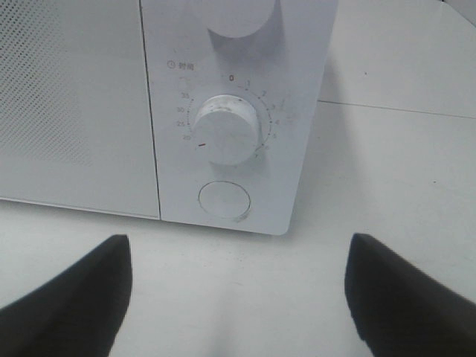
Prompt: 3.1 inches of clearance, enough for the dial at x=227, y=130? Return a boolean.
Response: true

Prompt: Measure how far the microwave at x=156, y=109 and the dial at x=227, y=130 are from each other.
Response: My estimate is 1.9 inches.

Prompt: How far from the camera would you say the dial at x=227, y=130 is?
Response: Around 7.8 inches.

